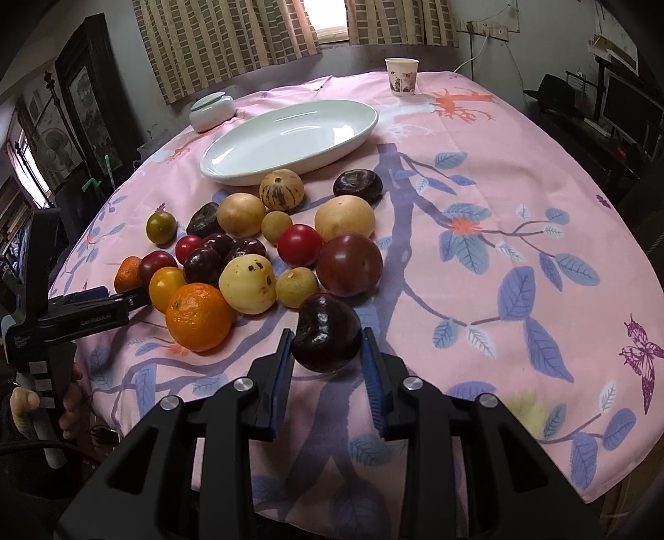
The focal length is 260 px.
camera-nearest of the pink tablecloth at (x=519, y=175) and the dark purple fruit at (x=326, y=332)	The dark purple fruit.
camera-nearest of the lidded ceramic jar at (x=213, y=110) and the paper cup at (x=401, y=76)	The paper cup.
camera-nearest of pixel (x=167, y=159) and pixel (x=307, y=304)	Pixel (x=307, y=304).
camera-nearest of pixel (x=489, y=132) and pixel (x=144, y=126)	Pixel (x=489, y=132).
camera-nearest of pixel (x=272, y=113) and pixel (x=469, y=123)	Pixel (x=469, y=123).
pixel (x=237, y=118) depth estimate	571 mm.
